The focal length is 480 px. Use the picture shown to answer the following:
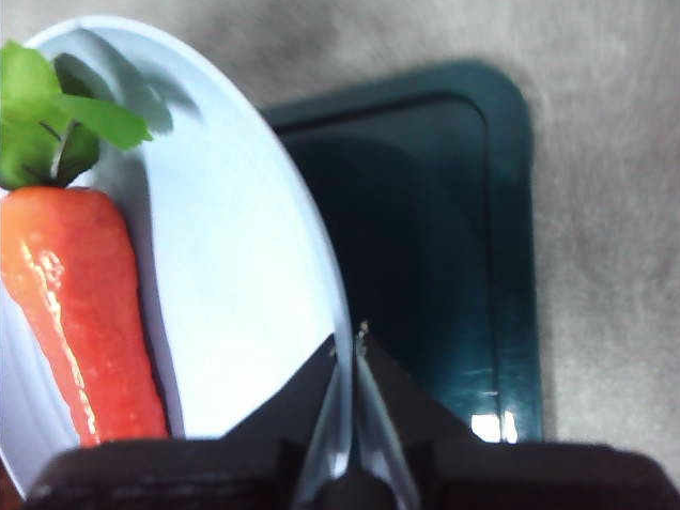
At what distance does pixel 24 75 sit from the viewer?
159 mm

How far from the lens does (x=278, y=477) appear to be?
0.192ft

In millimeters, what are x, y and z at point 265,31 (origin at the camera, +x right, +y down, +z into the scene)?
(-32, -95, 206)

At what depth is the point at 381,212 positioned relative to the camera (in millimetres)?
173

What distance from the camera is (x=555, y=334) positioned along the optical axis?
14.9 centimetres

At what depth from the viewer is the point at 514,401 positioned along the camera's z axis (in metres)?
0.149

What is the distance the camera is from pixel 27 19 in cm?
30.4

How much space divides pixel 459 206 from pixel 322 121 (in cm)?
6.4

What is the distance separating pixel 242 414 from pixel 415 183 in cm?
10.0

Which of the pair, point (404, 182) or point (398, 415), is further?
point (404, 182)

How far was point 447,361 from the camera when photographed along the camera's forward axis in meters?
0.161

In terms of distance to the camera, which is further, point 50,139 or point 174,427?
point 174,427

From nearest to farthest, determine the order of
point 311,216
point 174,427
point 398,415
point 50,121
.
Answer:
point 398,415 < point 311,216 < point 50,121 < point 174,427

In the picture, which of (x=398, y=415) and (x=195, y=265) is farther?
(x=195, y=265)

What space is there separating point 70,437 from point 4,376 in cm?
3.9

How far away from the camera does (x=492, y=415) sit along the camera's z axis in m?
0.154

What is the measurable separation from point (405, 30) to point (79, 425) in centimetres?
18.5

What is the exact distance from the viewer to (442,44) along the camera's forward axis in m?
0.167

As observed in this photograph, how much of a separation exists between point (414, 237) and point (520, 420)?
6.7cm

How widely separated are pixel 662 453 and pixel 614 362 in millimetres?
27

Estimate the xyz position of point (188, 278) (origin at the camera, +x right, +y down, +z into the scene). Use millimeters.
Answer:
(-55, 9, 177)

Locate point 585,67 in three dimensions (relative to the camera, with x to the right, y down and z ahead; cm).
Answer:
(7.4, -5.7, 14.5)

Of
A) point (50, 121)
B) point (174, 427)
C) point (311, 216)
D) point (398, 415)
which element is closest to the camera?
point (398, 415)
